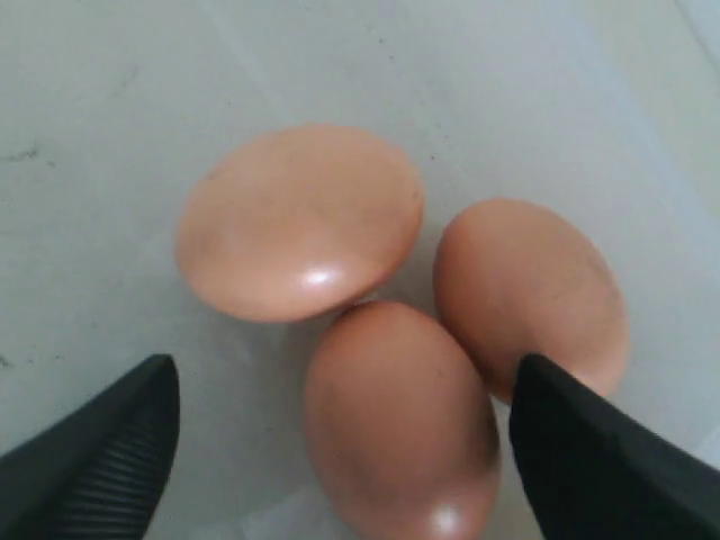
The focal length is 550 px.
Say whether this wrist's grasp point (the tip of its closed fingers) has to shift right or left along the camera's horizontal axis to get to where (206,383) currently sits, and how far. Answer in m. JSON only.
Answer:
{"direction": "left", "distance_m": 0.039}

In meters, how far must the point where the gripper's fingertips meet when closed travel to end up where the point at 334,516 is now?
0.049

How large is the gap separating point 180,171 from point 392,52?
75 mm

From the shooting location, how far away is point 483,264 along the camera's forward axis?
0.131 m

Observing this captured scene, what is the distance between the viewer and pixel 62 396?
0.442ft

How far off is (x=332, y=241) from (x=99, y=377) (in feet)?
0.235

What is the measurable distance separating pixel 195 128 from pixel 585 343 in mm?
113

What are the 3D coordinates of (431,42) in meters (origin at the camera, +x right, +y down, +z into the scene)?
(0.023, -0.065, 0.177)

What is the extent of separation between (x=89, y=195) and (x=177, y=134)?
27 millimetres

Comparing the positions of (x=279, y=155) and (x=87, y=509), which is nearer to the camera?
(x=87, y=509)

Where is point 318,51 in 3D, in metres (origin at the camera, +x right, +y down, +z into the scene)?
(-0.012, -0.059, 0.166)

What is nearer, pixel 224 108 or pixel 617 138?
pixel 224 108

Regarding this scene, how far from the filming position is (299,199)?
0.114 metres

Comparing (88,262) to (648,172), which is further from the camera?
(648,172)

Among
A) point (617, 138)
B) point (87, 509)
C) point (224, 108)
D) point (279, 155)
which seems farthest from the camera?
point (617, 138)

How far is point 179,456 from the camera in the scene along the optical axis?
0.328ft

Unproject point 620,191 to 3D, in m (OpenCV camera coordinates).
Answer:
(0.089, -0.019, 0.190)

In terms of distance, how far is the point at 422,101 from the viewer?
17.3 cm

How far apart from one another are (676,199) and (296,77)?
0.138 meters

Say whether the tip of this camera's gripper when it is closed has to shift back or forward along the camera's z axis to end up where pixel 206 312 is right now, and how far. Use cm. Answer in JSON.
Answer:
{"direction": "forward", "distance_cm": 2.7}

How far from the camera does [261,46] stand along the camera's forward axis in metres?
0.161

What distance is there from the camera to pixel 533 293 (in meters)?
0.127

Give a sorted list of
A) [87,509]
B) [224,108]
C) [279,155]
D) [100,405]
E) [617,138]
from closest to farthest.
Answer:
1. [87,509]
2. [100,405]
3. [279,155]
4. [224,108]
5. [617,138]

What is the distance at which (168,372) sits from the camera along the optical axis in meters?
0.103

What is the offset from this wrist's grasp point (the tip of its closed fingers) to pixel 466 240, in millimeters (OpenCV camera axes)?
(27, -34, 16)

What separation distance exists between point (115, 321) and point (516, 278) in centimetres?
9.9

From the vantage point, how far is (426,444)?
0.105 m
